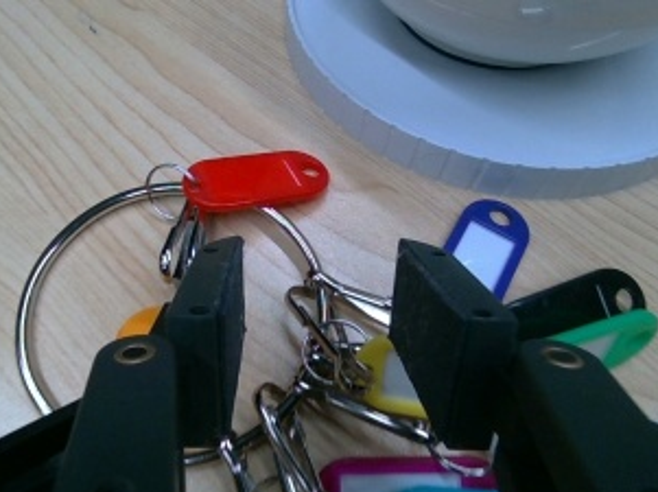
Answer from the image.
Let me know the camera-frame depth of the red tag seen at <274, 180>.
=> 14.9 centimeters
